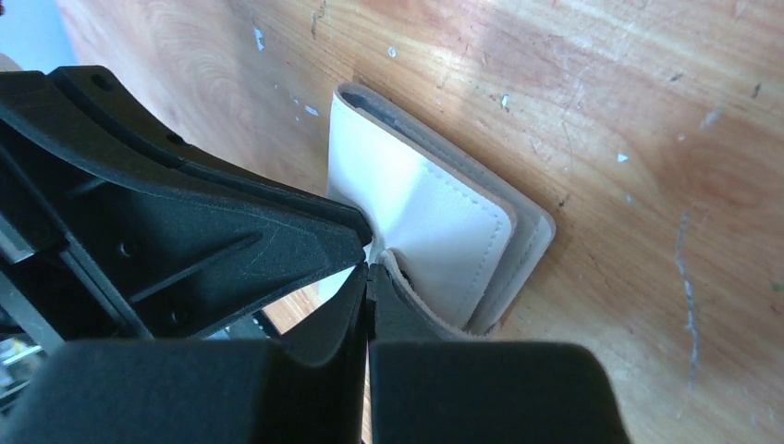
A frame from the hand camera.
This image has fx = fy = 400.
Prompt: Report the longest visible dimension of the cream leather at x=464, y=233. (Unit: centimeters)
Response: 7.7 cm.

